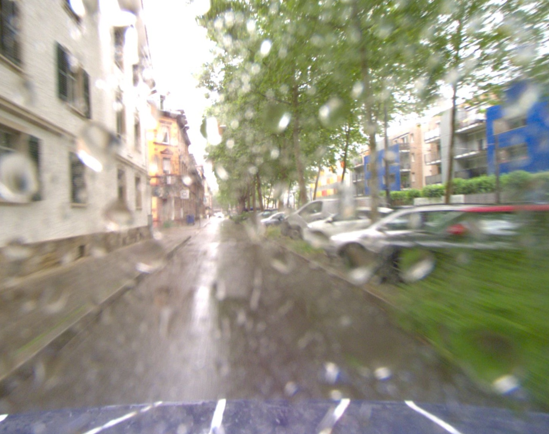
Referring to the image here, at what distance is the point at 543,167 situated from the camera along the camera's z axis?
29.1 meters

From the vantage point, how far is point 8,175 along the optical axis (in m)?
7.39

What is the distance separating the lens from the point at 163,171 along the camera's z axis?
1379 inches

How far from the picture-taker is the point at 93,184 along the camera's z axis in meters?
12.0

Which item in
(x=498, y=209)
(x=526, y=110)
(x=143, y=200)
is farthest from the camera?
(x=526, y=110)

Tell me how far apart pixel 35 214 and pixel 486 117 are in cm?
4246

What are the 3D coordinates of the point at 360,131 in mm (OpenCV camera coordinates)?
(8752, -9294, 41687)

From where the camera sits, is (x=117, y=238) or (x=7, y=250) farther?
(x=117, y=238)

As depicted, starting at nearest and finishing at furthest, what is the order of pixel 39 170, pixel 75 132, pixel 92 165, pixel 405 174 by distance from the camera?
pixel 39 170 < pixel 75 132 < pixel 92 165 < pixel 405 174

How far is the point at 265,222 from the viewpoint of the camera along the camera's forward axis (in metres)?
24.9

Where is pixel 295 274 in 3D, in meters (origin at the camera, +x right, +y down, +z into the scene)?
(0.37, 1.31, 8.48)

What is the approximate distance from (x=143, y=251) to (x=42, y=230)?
19.8 ft

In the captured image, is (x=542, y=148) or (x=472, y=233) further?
(x=542, y=148)

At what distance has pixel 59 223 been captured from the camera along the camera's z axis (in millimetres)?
9225

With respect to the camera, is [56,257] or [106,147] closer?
[56,257]

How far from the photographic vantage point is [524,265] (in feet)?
15.6

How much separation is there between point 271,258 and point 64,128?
23.5ft

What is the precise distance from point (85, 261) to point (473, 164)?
40222 mm

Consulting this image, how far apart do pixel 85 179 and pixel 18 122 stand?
13.2 ft

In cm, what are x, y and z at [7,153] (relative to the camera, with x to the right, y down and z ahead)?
(-602, -141, 736)

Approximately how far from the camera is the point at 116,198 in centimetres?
1372

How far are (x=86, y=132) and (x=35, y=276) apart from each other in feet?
18.5

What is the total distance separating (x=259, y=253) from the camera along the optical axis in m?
12.3
